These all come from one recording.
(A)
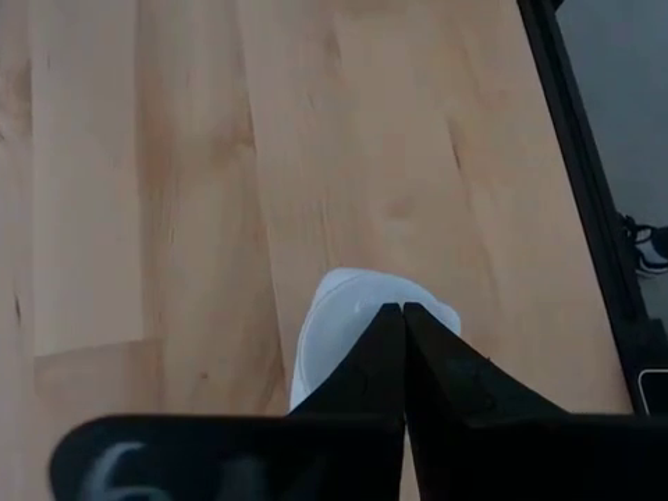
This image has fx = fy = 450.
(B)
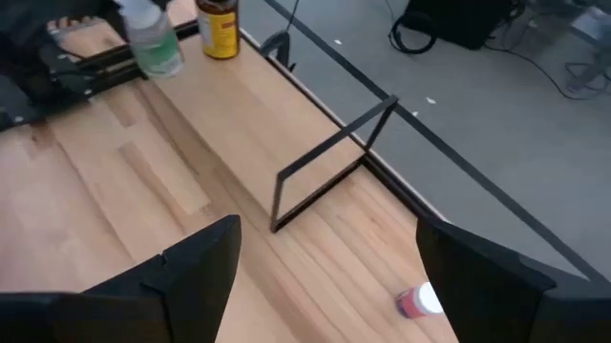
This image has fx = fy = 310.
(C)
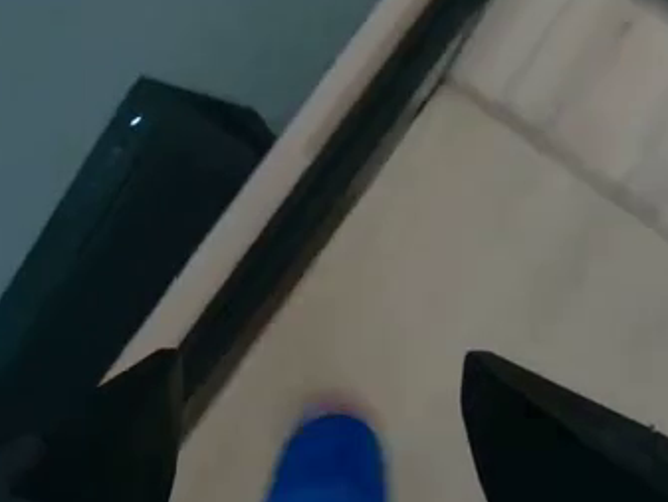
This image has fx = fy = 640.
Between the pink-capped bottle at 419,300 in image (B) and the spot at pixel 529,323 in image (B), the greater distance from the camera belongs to the pink-capped bottle at 419,300 in image (B).
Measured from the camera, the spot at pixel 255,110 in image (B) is 54.2 cm away.
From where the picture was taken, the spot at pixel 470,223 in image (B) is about 152.7 cm away.
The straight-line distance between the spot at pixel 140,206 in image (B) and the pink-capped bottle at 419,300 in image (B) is 42.0 cm.
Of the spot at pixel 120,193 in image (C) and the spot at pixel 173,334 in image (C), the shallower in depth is the spot at pixel 173,334 in image (C).
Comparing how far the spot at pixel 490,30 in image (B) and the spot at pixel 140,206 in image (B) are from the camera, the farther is the spot at pixel 490,30 in image (B).
